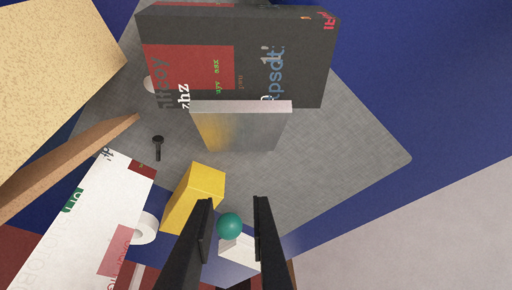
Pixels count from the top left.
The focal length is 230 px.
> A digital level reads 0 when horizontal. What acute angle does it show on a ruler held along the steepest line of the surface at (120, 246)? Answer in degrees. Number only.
90
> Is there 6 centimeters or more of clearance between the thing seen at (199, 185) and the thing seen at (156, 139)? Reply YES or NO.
NO.
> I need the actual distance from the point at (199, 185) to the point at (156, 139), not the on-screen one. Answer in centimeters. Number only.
7
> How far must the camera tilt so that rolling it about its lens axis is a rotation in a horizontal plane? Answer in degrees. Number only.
40
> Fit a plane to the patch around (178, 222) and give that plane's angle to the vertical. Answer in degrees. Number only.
90
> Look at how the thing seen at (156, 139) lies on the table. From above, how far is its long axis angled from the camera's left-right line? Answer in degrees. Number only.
76
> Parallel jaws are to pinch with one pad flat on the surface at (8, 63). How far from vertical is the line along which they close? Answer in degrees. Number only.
90
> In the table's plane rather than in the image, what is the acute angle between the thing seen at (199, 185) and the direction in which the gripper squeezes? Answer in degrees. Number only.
57
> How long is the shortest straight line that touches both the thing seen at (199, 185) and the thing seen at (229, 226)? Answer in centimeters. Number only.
3
